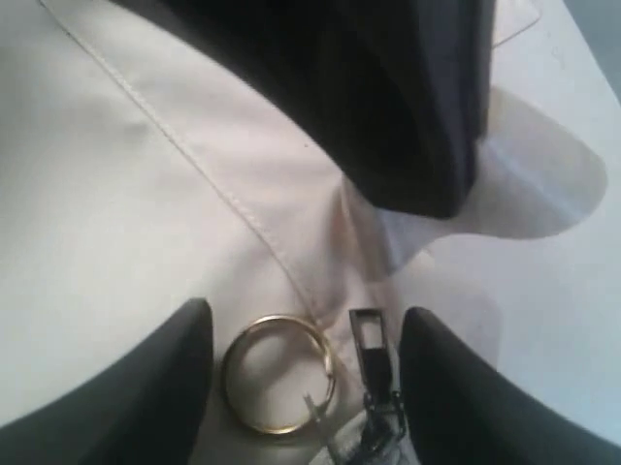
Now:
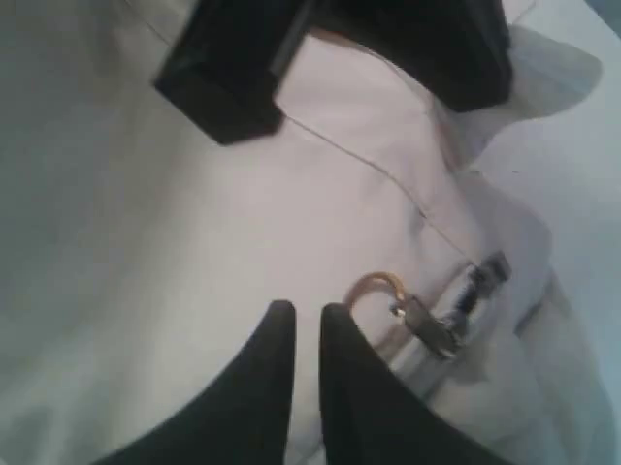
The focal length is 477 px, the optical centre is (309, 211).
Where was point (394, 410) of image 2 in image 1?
on the gripper
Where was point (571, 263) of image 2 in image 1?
[499, 323]
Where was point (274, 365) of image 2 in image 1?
on the gripper
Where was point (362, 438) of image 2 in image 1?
on the gripper
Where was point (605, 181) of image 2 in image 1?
[553, 236]
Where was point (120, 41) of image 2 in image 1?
out of view
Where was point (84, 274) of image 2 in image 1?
out of view
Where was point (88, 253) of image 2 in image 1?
out of view
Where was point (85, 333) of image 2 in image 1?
out of view
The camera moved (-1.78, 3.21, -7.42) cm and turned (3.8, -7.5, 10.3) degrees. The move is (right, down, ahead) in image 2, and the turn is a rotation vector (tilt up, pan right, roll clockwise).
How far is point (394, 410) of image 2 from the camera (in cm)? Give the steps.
In image 1: it moves with the camera, so can't triangulate
Depth by eye: about 7.3 cm
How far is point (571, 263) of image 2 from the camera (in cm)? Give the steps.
In image 1: (499, 323)
Lens distortion: small
With the camera's turn undone = (499, 323) rotated by (-3.8, 7.5, -10.3) degrees = (601, 321)
Shift in y = 321 - 263 = 58 px
Pixels from centre = 321 - 211 = 110 px
Depth = (focal length * move down - pixels from centre * move ahead) / shift = (477 * 3.21 - 110 * (-7.42)) / 58 = (1531.17 - (-816.2)) / 58 = 2347.37 / 58 = 40.5 cm
